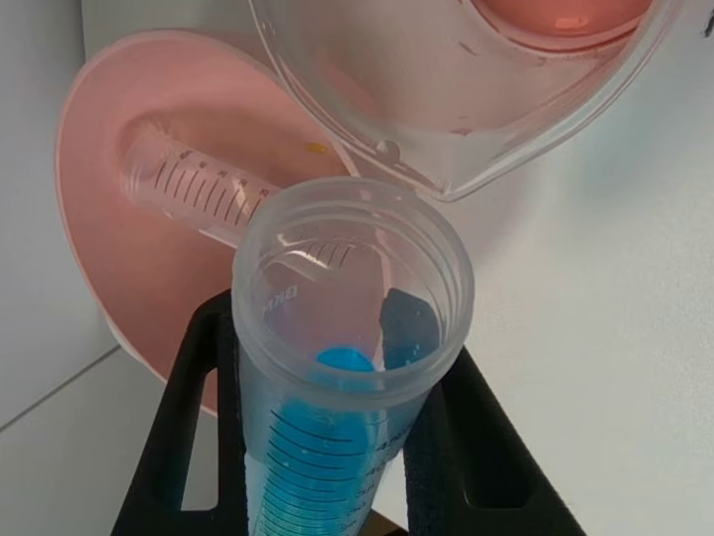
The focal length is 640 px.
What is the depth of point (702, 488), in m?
0.247
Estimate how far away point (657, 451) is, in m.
0.250
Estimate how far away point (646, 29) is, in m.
0.099
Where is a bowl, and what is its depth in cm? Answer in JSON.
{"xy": [111, 231], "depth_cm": 27.8}
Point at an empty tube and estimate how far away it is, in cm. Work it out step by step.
Location: (192, 184)
Opposite edges: (177, 220), (209, 156)
Apparent size = sqrt((209 - 177)**2 + (220 - 156)**2) = 72 px
True size ~ 2.8 cm
Depth = focal length * true size / apparent size = 640 * 2.8 / 72 = 24.9 cm
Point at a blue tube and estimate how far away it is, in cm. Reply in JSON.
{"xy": [331, 428], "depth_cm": 9.6}
